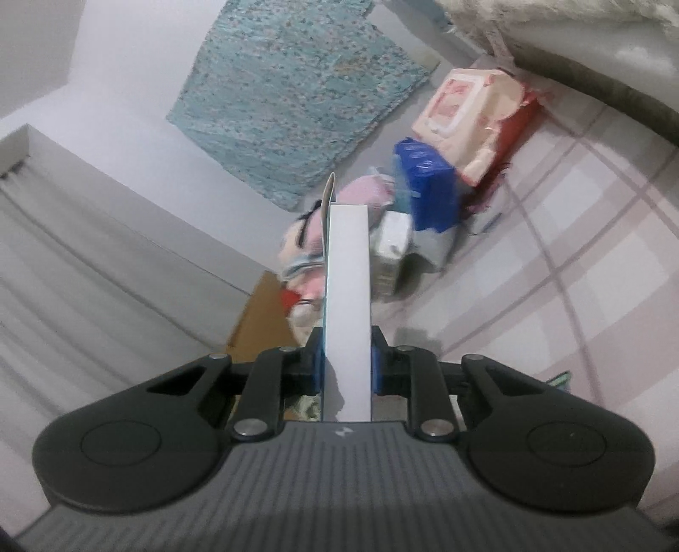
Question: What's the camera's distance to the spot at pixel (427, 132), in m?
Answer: Roughly 0.342m.

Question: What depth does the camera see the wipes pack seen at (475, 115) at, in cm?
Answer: Roughly 25.1cm.

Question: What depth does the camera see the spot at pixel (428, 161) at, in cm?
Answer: Roughly 25.2cm.

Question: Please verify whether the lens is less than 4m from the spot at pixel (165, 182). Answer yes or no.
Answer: Yes.

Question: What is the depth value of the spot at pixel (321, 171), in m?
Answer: Roughly 2.009m.

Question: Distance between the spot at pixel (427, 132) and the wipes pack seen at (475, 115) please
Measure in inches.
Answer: Roughly 3.8in.

